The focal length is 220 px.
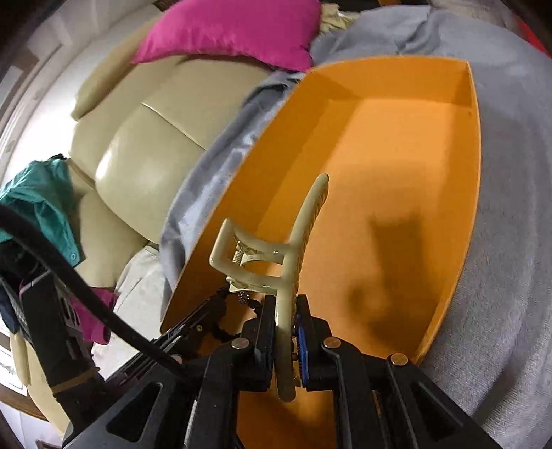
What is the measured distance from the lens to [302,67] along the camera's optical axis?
0.319 meters

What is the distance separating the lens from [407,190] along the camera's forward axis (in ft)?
0.488

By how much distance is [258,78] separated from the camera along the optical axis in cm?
38.1

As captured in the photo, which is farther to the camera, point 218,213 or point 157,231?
point 157,231

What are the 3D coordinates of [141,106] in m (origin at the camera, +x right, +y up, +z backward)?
(-0.293, 0.263, -0.359)

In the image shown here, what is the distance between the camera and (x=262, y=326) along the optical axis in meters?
0.088

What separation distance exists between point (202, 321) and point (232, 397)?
4.20 inches

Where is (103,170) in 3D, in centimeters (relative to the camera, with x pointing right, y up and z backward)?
(-38.9, 13.1, -36.7)

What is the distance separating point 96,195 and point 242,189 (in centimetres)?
54.8

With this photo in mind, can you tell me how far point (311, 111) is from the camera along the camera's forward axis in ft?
0.797

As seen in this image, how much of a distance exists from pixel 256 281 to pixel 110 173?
1.510 feet

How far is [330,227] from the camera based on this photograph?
0.589 feet

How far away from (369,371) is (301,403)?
0.358 ft

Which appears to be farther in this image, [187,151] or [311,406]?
[187,151]

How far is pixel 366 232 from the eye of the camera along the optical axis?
0.157 metres

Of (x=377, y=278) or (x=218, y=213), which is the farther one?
(x=218, y=213)

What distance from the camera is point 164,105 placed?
0.354 meters

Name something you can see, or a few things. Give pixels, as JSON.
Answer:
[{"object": "bracelet", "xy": [243, 298]}, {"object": "teal cloth", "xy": [38, 199]}, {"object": "pink cushion", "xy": [236, 26]}]
